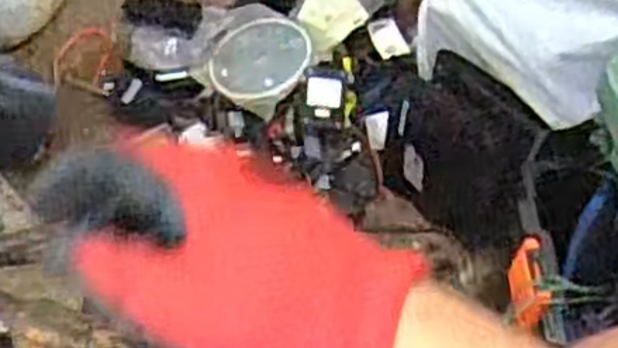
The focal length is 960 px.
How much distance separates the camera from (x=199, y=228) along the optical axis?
12.79 inches

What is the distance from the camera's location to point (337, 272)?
315 mm

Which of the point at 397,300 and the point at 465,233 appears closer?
the point at 397,300

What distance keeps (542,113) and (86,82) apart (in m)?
0.552

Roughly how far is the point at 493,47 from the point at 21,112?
1.580ft

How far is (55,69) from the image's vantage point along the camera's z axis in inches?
44.01

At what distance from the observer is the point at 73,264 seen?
1.107ft

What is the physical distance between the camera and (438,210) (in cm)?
94.6

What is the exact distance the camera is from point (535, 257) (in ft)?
2.366

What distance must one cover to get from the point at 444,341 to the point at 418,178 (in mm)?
650

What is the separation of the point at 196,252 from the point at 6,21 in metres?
0.824

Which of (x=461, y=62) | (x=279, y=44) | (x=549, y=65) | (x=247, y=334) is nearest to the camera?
(x=247, y=334)

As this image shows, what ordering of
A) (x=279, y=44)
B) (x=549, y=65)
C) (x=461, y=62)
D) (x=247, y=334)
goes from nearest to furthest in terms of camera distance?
(x=247, y=334), (x=549, y=65), (x=461, y=62), (x=279, y=44)

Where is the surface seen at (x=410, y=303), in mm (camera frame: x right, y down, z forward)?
(33, 42, 314)

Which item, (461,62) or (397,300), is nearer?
(397,300)

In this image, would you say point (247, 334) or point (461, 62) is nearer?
point (247, 334)

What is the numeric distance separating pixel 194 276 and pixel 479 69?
608mm

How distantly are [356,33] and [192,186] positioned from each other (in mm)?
767

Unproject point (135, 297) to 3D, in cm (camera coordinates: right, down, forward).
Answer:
(-5.9, 4.2, 32.1)

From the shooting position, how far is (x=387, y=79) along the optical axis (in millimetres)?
1012

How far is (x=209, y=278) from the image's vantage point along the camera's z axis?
1.044 feet

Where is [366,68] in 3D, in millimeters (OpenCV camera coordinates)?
(62, -114, 1037)

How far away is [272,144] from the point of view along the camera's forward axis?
1.022 m
